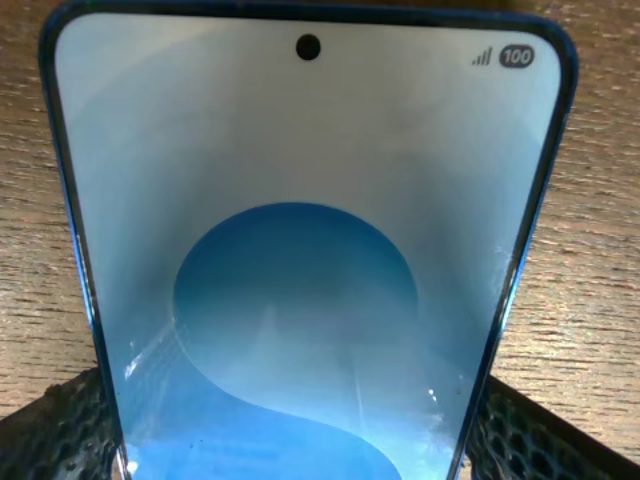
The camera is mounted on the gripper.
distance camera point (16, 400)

3.8 inches.

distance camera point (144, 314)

2.9 inches.

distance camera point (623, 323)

3.7 inches.

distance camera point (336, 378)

3.1 inches.

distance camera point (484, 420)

3.5 inches.

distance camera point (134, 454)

3.3 inches.

